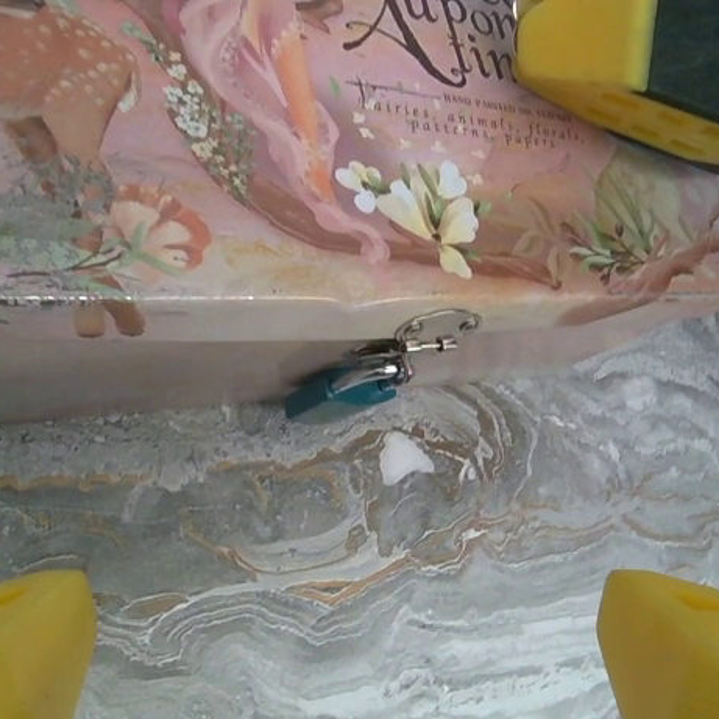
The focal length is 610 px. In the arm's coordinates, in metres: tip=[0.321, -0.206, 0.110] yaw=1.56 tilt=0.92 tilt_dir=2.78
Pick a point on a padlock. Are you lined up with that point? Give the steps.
Padlock: pixel (342, 386)
Spot straight below the gripper: (206, 616)
Error right in the image ≈ 0.022 m
Error up in the image ≈ 0.058 m
Image right, in the arm's axes = (cos(yaw), sin(yaw)) = (cos(1.56), sin(1.56)) = (0.011, 1.000)
Image up, in the arm's axes = (-sin(yaw), cos(yaw)) = (-1.000, 0.011)
Move = error right · image right + error up · image up = 0.022 · (0.011, 1.000) + 0.058 · (-1.000, 0.011) = (-0.058, 0.023) m
New position = tip + move = (0.321, -0.206) + (-0.058, 0.023) = (0.263, -0.183) m
Length of the move = √((-0.058)² + 0.023²) = 0.062 m
Lined up (within 0.02 m)? 0.062 ≥ 0.02, so no
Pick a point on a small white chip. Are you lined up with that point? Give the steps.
Small white chip: pixel (404, 457)
Spot straight below the gripper: (206, 616)
Error right in the image ≈ 0.065 m
Error up in the image ≈ 0.054 m
Image right, in the arm's axes = (cos(yaw), sin(yaw)) = (cos(1.56), sin(1.56)) = (0.011, 1.000)
Image up, in the arm's axes = (-sin(yaw), cos(yaw)) = (-1.000, 0.011)
Move = error right · image right + error up · image up = 0.065 · (0.011, 1.000) + 0.054 · (-1.000, 0.011) = (-0.053, 0.066) m
New position = tip + move = (0.321, -0.206) + (-0.053, 0.066) = (0.268, -0.140) m
Length of the move = √((-0.053)² + 0.066²) = 0.085 m
Lined up (within 0.02 m)? 0.085 ≥ 0.02, so no
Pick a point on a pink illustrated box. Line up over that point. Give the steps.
Pink illustrated box: pixel (142, 187)
Spot straight below the gripper: (206, 616)
Error right in the image ≈ -0.038 m
Error up in the image ≈ 0.072 m
Image right, in the arm's axes = (cos(yaw), sin(yaw)) = (cos(1.56), sin(1.56)) = (0.011, 1.000)
Image up, in the arm's axes = (-sin(yaw), cos(yaw)) = (-1.000, 0.011)
Move = error right · image right + error up · image up = -0.038 · (0.011, 1.000) + 0.072 · (-1.000, 0.011) = (-0.072, -0.037) m
New position = tip + move = (0.321, -0.206) + (-0.072, -0.037) = (0.249, -0.243) m
Length of the move = √((-0.072)² + (-0.037)²) = 0.081 m
Lined up already (within 0.02 m)? 0.081 ≥ 0.02, so no
